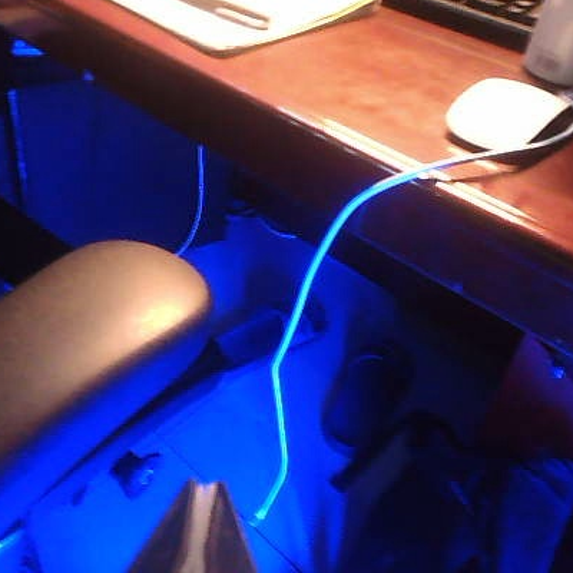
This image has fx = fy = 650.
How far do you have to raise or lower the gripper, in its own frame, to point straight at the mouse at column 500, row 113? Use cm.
6.8cm down
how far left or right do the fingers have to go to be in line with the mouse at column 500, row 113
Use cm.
16.6cm to the right
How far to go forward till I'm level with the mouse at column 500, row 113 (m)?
0.370m
